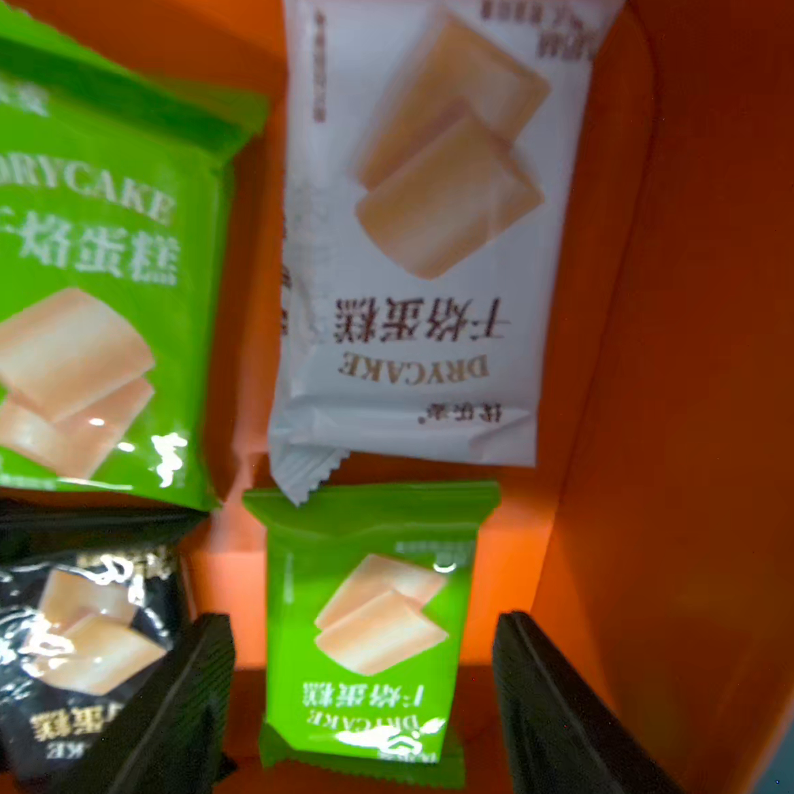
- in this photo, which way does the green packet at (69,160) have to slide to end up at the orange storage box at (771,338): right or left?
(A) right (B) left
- A
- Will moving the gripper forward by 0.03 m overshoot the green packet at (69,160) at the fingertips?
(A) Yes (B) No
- A
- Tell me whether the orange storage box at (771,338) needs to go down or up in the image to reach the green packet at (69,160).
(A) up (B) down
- A
